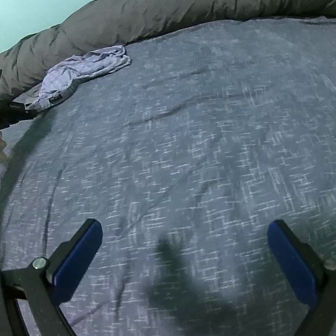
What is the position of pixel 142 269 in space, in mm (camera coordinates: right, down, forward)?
(-22, 83, 152)

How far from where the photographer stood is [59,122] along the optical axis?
34.0 centimetres

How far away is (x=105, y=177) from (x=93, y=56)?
0.422 m

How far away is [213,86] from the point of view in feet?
0.862

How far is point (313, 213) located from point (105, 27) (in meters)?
0.613

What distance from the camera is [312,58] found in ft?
0.810

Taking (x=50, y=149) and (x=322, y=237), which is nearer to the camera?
(x=322, y=237)

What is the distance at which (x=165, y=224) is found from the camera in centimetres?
16.9

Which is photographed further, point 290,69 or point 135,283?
point 290,69

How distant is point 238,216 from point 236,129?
0.098 m

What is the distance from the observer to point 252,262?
0.424 feet

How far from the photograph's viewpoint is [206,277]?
0.439 feet

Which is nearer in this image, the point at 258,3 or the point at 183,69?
the point at 183,69

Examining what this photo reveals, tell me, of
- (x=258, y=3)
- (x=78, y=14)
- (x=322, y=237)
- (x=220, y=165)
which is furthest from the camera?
(x=78, y=14)

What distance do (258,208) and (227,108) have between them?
130 millimetres

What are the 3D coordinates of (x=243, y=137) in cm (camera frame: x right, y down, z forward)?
(7.7, -3.2, 19.8)

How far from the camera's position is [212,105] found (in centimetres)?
24.0

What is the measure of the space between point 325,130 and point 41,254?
1.142ft

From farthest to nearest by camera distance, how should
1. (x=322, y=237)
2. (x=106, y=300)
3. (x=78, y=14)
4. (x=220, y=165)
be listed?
(x=78, y=14), (x=220, y=165), (x=106, y=300), (x=322, y=237)

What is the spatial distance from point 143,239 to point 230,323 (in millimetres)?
100

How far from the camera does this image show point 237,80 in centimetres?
25.7

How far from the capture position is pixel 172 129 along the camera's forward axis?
233 mm

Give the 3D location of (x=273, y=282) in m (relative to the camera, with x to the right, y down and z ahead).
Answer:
(0.074, 0.084, 0.115)
